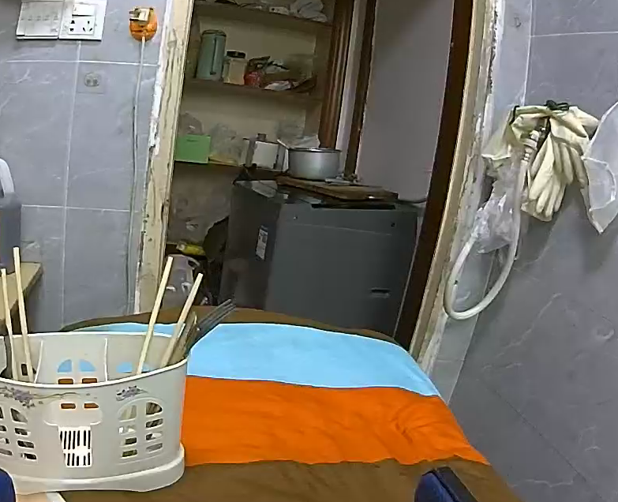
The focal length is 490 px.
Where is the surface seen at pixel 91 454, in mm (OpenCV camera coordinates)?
(-172, 161, 336)

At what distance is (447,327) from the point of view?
4.057 ft

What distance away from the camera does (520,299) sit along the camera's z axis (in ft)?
3.59

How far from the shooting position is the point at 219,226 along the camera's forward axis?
78.02 inches

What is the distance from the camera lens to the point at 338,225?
148.5cm

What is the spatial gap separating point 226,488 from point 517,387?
887 millimetres

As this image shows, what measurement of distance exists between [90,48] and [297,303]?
961mm

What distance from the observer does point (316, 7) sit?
7.150ft

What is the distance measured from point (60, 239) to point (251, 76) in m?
1.56

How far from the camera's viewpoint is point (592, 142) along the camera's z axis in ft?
2.74

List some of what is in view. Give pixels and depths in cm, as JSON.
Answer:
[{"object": "white slotted plastic caddy", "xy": [74, 406], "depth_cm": 31.5}]

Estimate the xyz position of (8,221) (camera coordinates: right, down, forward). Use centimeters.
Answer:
(-54.5, -7.3, 77.3)

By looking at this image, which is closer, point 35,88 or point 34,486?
point 34,486

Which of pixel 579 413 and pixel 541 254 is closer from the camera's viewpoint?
pixel 579 413

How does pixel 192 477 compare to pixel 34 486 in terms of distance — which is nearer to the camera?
pixel 34 486

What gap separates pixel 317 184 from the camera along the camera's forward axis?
167.4 cm

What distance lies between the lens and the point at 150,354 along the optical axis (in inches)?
15.24

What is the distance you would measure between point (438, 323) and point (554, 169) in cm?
49.9
